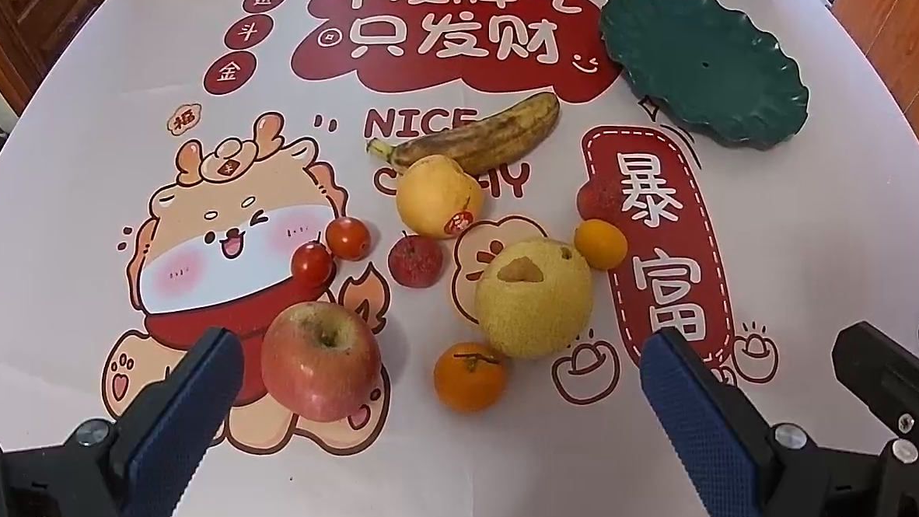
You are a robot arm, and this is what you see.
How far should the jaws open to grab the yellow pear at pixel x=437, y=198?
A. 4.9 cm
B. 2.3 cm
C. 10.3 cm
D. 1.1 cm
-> A.
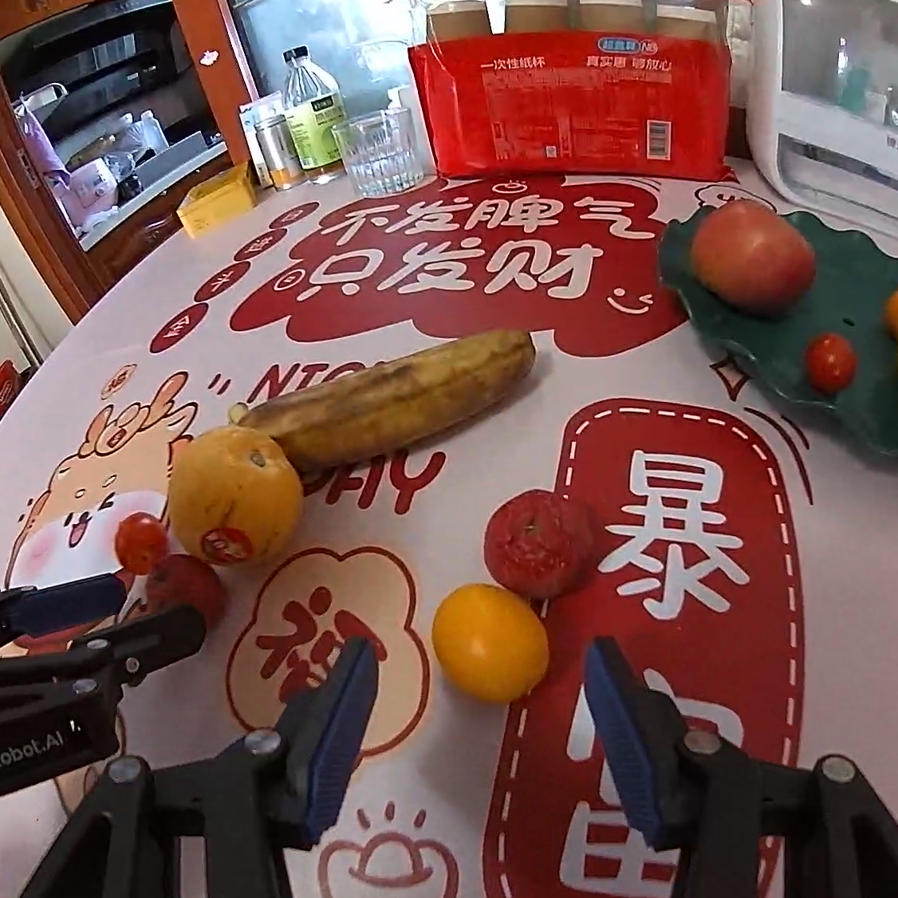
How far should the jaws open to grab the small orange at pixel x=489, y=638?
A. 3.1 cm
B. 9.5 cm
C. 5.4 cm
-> A.
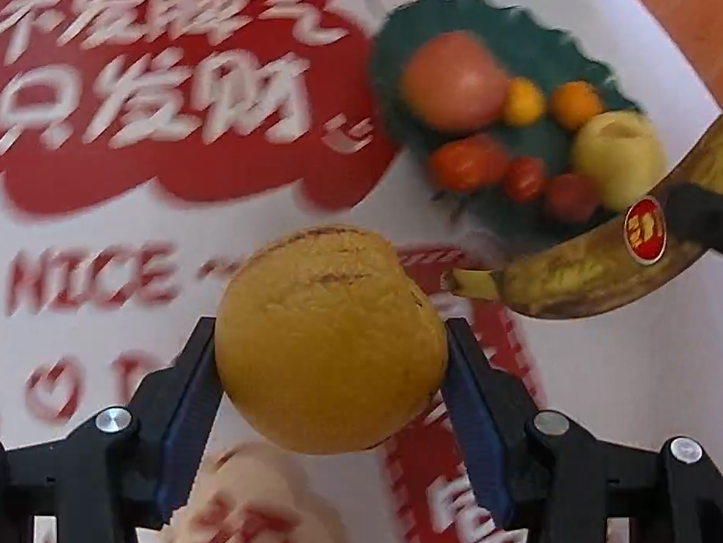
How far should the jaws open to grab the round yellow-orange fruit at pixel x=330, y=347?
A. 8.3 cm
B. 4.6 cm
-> B.
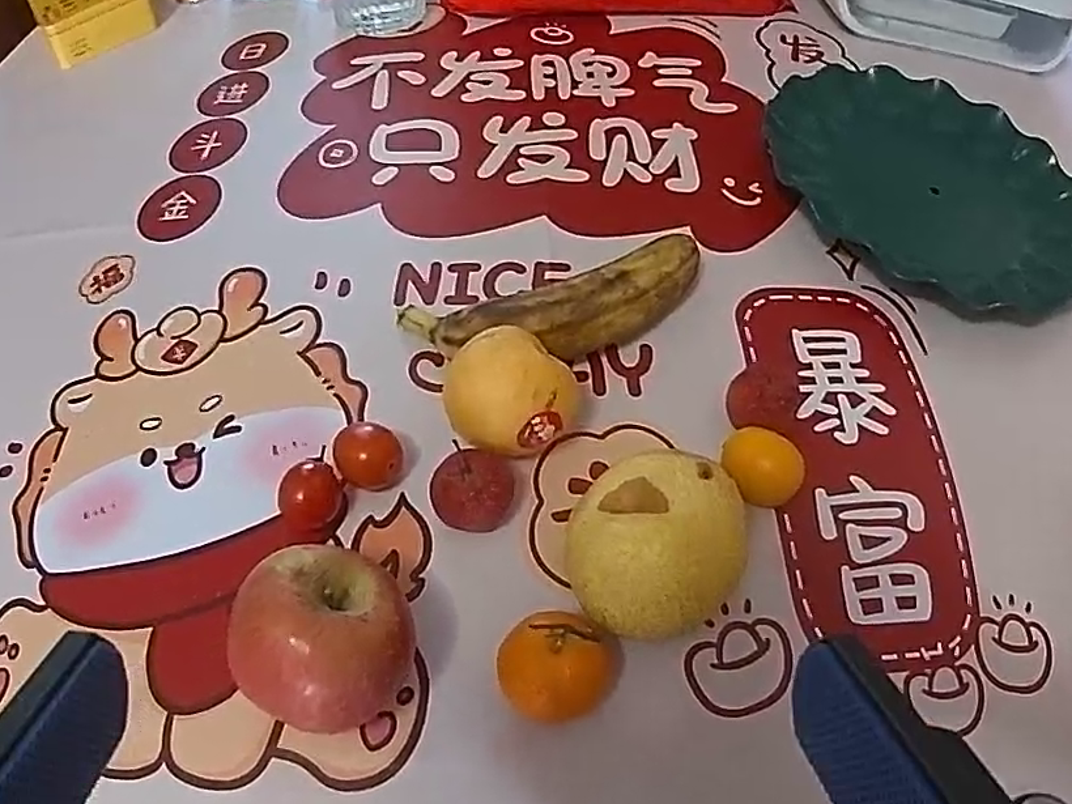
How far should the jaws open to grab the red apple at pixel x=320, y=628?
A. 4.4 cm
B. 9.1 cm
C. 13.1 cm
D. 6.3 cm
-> D.
